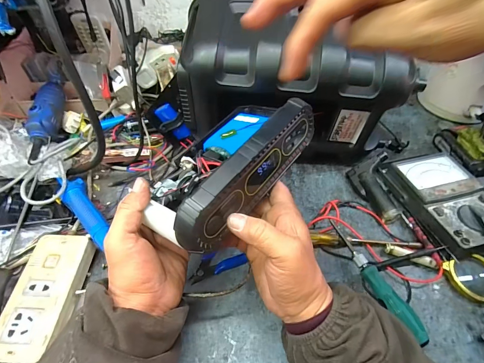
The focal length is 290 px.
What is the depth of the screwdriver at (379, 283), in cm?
38.5
